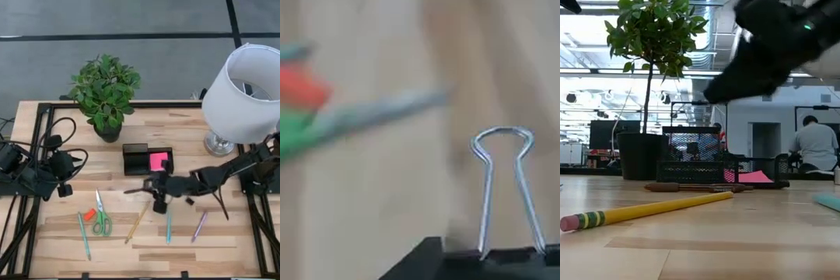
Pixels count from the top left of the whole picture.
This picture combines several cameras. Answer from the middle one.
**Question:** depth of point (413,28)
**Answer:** 38 cm.

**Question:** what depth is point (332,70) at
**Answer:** 35 cm.

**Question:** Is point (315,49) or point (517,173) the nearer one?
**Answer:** Point (517,173).

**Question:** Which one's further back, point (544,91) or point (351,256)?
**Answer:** Point (544,91).

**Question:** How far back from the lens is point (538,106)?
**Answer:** 31 cm.

